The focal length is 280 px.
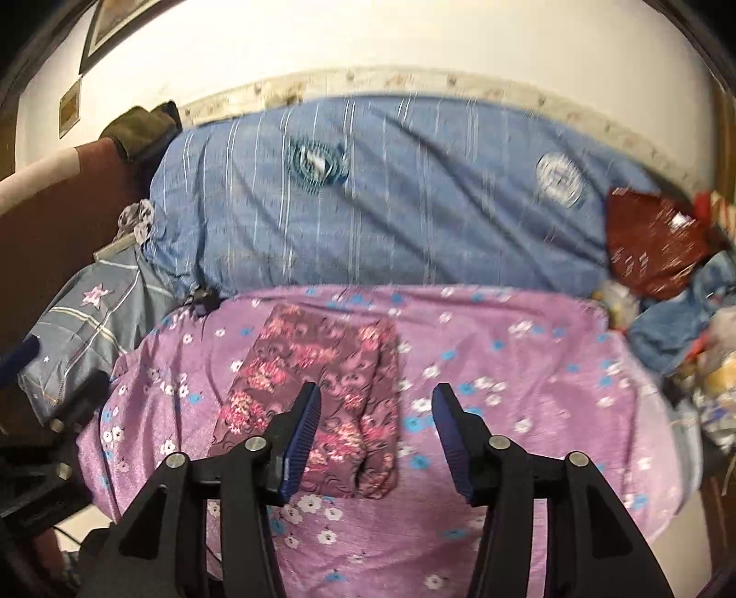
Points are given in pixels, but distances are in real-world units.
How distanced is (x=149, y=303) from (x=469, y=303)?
66.6 centimetres

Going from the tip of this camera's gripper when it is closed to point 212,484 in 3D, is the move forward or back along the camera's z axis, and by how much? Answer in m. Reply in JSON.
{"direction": "back", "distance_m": 0.070}

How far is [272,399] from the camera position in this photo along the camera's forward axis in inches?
12.18

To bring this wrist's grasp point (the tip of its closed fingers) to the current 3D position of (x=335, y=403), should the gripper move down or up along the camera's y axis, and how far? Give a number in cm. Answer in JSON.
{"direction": "down", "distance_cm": 6.5}

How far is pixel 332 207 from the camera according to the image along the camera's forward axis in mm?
531

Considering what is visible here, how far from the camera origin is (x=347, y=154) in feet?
1.63

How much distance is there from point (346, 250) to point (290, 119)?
332 mm

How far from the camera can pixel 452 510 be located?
0.763 feet

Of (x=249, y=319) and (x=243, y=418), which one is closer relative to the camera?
(x=243, y=418)

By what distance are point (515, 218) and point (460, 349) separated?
29.4 cm

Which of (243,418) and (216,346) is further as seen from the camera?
(216,346)

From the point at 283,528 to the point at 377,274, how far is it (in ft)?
1.51

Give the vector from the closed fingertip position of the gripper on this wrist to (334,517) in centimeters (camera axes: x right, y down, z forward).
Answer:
(-4.1, 17.1, 10.5)

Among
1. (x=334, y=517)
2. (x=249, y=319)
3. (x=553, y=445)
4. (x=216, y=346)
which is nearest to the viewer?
(x=334, y=517)

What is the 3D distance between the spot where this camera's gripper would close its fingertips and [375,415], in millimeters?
197

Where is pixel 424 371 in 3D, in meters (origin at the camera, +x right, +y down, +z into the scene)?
(0.073, 0.081, 0.396)

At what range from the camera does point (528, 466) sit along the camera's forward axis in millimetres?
61

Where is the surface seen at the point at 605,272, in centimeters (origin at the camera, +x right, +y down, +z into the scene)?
(54.9, -10.2, 49.7)

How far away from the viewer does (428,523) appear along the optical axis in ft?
0.74

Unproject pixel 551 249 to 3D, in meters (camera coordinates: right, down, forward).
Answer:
(0.381, -0.140, 0.505)

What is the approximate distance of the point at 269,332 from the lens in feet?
1.37

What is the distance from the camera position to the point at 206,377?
375 millimetres

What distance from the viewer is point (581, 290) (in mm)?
516

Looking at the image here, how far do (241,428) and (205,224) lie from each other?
49.8cm

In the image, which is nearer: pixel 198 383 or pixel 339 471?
pixel 339 471

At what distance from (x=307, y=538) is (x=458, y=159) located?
2.072ft

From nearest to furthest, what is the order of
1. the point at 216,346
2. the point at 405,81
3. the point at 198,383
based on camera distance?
1. the point at 198,383
2. the point at 216,346
3. the point at 405,81
